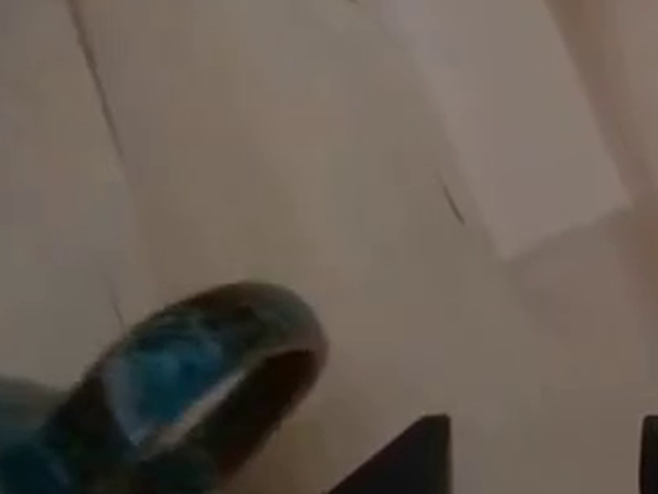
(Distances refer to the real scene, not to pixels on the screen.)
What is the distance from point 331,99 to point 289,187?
0.029 metres

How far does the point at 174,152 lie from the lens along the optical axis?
24.7cm

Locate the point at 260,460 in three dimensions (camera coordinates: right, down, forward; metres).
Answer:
(-0.018, 0.058, 0.219)

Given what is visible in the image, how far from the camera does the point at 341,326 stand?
0.222 metres

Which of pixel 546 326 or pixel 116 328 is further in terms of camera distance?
pixel 116 328

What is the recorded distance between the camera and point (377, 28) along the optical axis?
240mm

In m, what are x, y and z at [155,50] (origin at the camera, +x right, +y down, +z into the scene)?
(-0.050, -0.058, 0.257)

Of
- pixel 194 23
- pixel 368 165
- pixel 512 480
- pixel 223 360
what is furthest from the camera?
pixel 194 23

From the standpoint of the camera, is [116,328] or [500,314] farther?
[116,328]

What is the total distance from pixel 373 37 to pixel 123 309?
106 millimetres

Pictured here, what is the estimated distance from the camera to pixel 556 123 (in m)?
0.219

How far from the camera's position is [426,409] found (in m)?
0.210

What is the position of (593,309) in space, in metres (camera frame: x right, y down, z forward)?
(0.071, 0.016, 0.204)

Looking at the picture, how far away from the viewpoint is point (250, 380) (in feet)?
0.427

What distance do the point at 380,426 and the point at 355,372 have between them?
0.053 ft

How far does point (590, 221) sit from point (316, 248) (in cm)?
7.7

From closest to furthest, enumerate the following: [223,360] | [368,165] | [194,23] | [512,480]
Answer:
1. [223,360]
2. [512,480]
3. [368,165]
4. [194,23]

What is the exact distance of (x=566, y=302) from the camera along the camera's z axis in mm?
206

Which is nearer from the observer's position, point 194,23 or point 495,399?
point 495,399

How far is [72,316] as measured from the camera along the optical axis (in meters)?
0.244

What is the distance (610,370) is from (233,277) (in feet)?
0.355

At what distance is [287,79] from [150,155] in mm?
46

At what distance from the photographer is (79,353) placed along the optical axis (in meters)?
0.240
